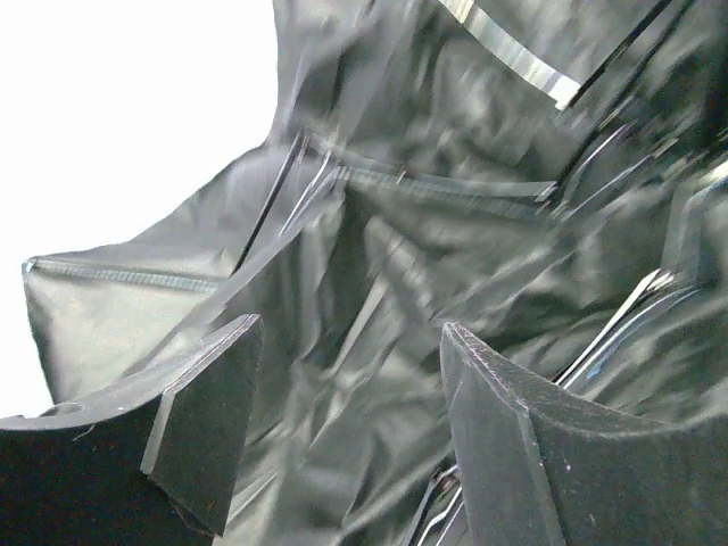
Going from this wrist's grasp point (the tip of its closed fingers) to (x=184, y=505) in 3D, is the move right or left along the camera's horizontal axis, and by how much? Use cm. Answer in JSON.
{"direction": "left", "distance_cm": 3.0}

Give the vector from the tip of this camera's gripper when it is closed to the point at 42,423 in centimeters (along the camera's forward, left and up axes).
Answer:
(-9.0, 3.7, -0.1)

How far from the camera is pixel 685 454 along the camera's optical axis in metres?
0.040

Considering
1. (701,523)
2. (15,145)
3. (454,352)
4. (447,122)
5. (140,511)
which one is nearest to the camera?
(701,523)

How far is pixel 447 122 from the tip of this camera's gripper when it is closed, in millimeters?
155

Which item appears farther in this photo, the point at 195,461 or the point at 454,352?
the point at 454,352

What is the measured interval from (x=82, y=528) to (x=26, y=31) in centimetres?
50.0

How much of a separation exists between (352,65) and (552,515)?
0.286 m

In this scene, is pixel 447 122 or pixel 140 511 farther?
pixel 447 122

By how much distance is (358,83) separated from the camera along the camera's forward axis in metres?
0.289

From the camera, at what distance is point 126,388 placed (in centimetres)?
8.7

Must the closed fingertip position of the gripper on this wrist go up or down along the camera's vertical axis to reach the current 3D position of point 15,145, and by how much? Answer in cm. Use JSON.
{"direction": "up", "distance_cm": 14.8}

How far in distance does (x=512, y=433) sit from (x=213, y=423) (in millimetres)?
67

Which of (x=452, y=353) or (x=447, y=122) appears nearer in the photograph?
(x=452, y=353)

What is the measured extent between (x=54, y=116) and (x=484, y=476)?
52.3 cm

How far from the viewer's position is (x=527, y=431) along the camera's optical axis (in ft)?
0.230

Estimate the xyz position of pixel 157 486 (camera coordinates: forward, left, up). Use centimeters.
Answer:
(7.7, 3.6, -3.6)

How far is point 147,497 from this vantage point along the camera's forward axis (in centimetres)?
7.3

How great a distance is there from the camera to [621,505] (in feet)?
0.164

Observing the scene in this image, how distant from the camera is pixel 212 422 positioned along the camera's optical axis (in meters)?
0.102

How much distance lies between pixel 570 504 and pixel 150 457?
0.065 metres

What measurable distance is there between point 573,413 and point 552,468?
0.018 m

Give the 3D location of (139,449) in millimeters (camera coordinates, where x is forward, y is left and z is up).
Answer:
(70, 36, -27)

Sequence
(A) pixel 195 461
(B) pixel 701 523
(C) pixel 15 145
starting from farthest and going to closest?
1. (C) pixel 15 145
2. (A) pixel 195 461
3. (B) pixel 701 523

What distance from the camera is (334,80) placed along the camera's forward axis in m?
0.302

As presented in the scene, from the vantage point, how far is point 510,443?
0.078 m

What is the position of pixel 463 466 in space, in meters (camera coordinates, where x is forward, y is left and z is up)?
(0.114, -0.025, -0.048)
